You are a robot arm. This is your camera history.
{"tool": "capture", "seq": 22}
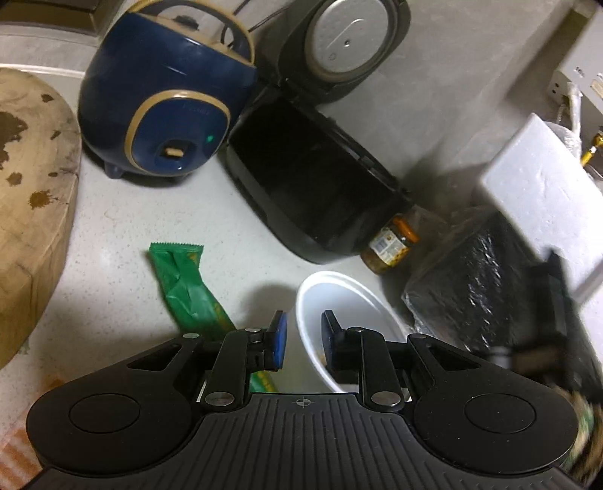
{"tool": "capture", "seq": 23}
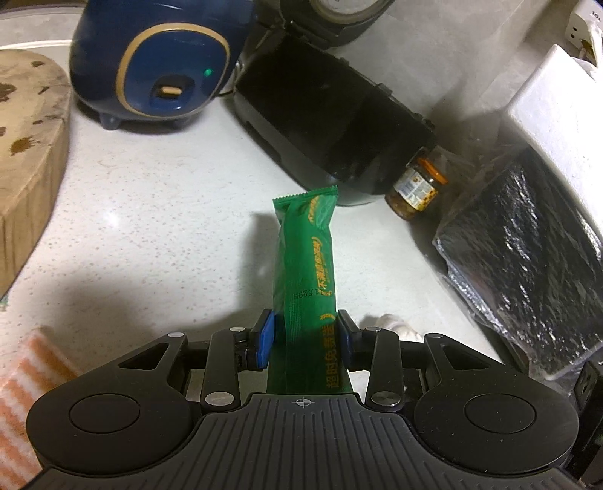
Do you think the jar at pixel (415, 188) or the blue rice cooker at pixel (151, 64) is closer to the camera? the blue rice cooker
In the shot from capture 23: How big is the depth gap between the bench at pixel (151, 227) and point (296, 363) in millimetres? 85mm
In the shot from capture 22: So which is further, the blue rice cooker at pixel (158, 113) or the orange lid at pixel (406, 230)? the orange lid
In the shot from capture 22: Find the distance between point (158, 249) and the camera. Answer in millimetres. 223mm
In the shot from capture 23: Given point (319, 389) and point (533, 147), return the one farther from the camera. point (533, 147)
